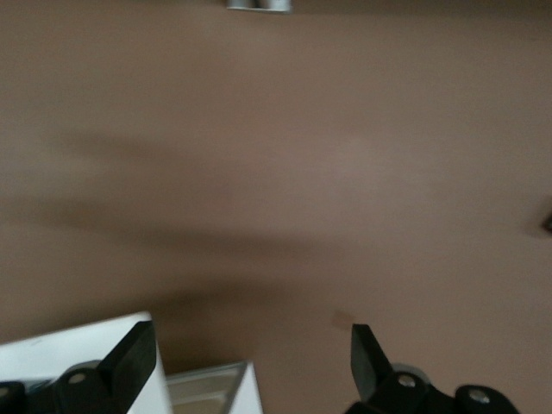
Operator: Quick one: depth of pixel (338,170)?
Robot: 45.4 cm
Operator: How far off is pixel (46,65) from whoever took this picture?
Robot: 48.6 cm
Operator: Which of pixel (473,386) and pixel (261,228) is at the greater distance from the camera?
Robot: pixel (261,228)
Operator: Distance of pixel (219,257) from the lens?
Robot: 47.0 cm
